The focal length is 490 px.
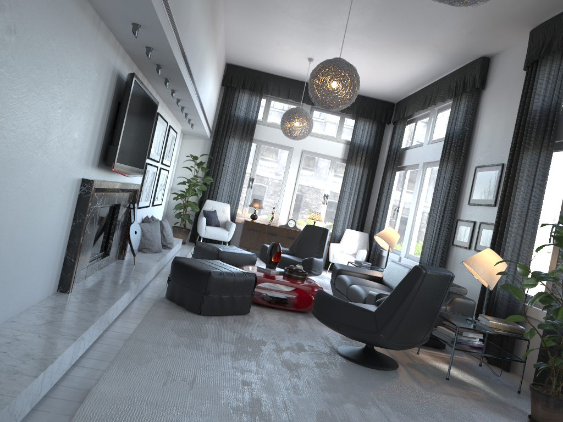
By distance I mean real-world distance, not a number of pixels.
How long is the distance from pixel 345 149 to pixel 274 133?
1354mm

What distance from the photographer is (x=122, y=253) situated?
4811 millimetres

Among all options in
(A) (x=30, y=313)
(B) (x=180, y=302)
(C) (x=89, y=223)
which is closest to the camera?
(A) (x=30, y=313)

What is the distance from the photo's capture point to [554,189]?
4.36m

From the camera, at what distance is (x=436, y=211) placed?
6.31m

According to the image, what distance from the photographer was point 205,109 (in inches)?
264

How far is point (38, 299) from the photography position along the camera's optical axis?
9.48 ft

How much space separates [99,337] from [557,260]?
3.44m

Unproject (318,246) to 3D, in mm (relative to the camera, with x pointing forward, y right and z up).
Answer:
(6673, 501, -753)

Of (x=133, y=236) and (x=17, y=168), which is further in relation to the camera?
(x=133, y=236)

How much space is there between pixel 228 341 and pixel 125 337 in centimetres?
72

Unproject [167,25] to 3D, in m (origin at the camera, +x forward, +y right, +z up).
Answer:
(2.97, -0.69, 1.02)

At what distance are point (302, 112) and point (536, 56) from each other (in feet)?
11.2

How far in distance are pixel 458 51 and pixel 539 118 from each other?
6.05 ft

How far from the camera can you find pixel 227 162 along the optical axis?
8807 millimetres

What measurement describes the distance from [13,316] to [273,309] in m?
2.60

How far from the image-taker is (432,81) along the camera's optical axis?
735 cm

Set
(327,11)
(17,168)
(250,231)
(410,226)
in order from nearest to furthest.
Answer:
1. (17,168)
2. (327,11)
3. (410,226)
4. (250,231)

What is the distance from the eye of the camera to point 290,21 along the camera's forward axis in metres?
6.16

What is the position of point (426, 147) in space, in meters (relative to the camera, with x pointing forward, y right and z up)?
(7.41, 2.21, 0.67)

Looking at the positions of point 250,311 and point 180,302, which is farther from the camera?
point 250,311

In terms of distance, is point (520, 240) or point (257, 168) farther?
point (257, 168)

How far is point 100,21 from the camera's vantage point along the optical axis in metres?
2.92
